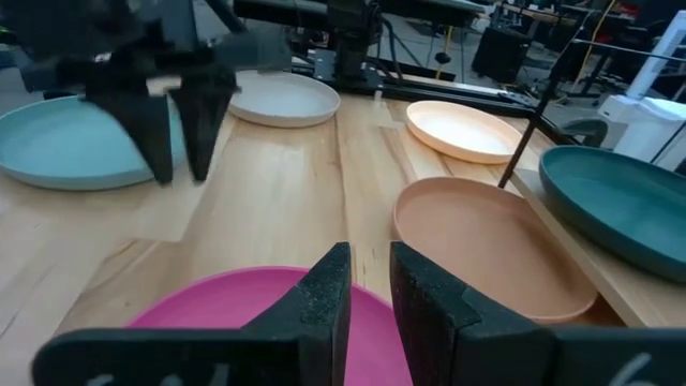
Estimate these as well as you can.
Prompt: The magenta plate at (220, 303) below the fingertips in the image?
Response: Yes.

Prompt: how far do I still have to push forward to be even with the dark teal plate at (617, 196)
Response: Around 239 mm to go.

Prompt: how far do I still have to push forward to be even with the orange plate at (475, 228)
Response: Around 228 mm to go.

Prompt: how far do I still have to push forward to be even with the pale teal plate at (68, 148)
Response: Around 245 mm to go.

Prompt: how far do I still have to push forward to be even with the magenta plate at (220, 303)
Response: Around 95 mm to go.

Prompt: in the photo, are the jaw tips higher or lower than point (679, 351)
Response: In the photo, the jaw tips appear higher than point (679, 351).

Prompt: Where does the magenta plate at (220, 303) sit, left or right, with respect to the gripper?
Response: For the magenta plate at (220, 303), it's left.

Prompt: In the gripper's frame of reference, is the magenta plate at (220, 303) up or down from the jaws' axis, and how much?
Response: You'd move 93 mm down.

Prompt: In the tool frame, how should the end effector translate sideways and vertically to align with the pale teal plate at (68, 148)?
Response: You'd move 287 mm left and 22 mm down.

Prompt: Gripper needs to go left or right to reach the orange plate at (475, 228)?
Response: right

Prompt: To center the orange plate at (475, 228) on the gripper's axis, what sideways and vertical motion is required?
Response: Move 127 mm right and 102 mm down.

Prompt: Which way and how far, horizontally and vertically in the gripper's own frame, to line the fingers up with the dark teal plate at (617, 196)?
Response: Shift 276 mm right and 71 mm down.

